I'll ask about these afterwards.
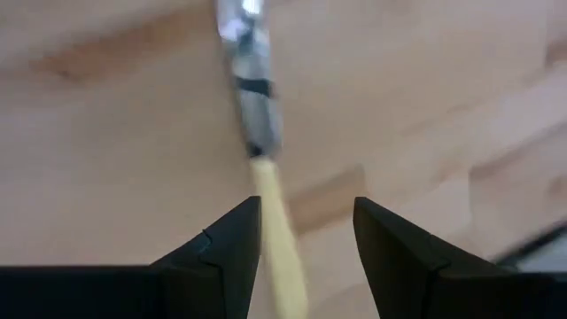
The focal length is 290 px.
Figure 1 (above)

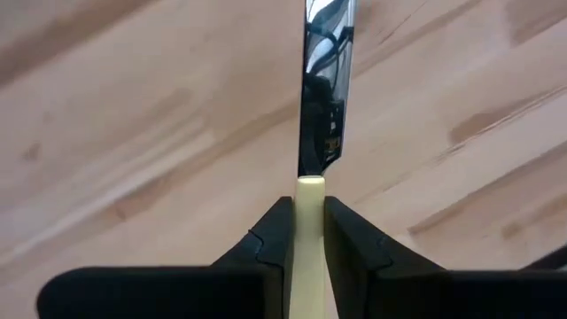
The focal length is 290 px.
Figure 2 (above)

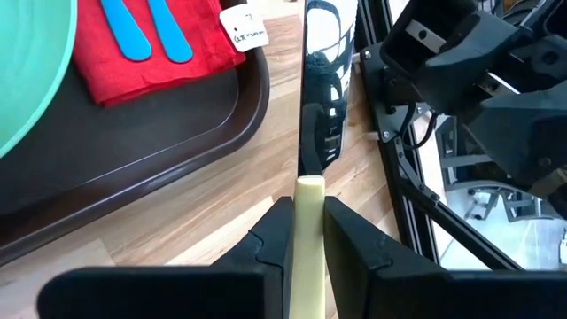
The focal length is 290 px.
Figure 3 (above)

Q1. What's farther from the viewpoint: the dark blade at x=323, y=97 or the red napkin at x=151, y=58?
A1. The red napkin

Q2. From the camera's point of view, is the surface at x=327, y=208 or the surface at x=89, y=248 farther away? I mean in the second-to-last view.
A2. The surface at x=89, y=248

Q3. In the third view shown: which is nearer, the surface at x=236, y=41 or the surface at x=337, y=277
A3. The surface at x=337, y=277

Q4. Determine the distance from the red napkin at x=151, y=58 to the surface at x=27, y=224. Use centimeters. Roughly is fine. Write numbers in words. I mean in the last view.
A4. Thirteen centimetres

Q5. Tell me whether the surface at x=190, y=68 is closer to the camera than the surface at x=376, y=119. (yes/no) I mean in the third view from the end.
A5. Yes

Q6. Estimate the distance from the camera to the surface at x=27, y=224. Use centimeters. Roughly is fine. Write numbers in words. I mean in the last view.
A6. Seventeen centimetres

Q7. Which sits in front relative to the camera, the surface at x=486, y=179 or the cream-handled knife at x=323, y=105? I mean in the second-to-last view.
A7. The cream-handled knife at x=323, y=105

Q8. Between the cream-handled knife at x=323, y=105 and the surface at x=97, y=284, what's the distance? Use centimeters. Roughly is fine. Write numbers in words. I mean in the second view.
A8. Eight centimetres

